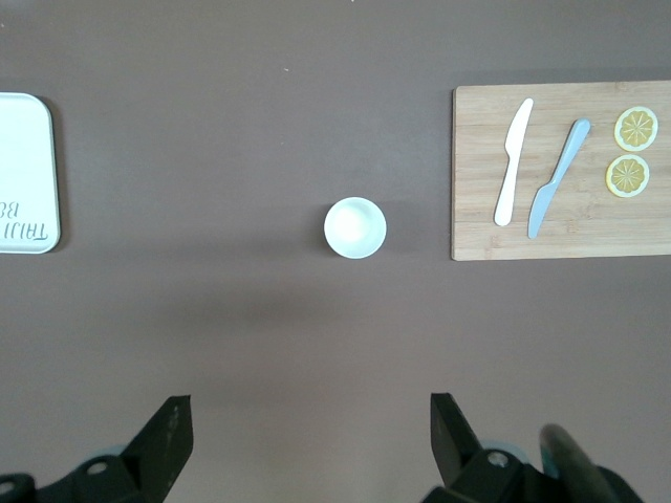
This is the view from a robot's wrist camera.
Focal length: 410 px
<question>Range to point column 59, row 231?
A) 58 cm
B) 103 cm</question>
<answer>A) 58 cm</answer>
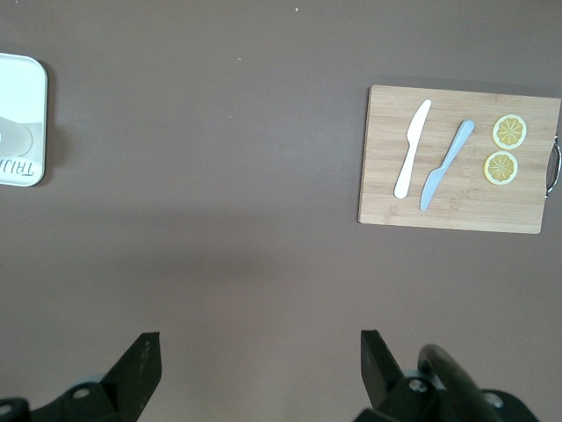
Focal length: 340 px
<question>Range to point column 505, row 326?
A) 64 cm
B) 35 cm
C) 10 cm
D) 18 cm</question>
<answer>A) 64 cm</answer>
